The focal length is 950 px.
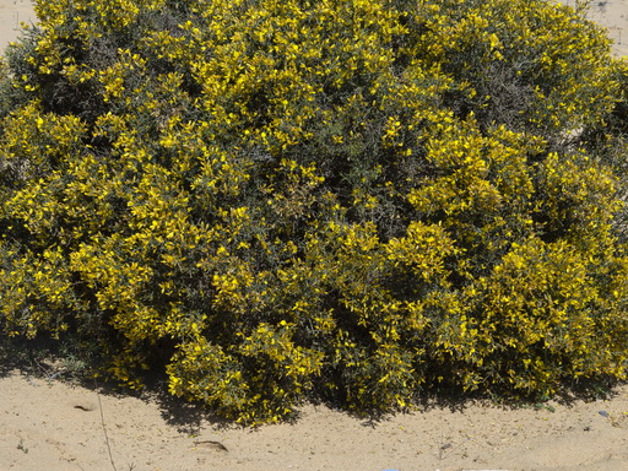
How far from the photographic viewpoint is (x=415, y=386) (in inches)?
172

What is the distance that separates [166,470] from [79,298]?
2.97 feet

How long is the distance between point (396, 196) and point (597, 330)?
1.04 meters

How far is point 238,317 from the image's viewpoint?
13.5ft

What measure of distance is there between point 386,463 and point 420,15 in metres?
2.13

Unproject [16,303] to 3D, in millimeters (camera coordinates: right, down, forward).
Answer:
(-1308, 301, 4117)

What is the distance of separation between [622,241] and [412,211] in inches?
42.3

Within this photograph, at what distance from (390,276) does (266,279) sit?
539 mm

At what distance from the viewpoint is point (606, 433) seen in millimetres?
4177

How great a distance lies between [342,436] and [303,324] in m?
0.51

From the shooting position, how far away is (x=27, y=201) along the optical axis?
4.22m

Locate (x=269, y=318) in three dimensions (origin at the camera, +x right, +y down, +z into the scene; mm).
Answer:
(-197, 361, 4171)

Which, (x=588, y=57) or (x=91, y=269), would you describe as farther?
(x=588, y=57)

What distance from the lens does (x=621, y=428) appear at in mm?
4217

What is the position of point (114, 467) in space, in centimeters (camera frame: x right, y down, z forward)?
(-81, 95, 387)

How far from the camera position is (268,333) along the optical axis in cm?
396

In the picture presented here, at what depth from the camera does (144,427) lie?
13.8ft

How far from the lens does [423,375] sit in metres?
4.39

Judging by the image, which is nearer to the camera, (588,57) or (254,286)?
(254,286)

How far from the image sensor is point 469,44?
458 centimetres
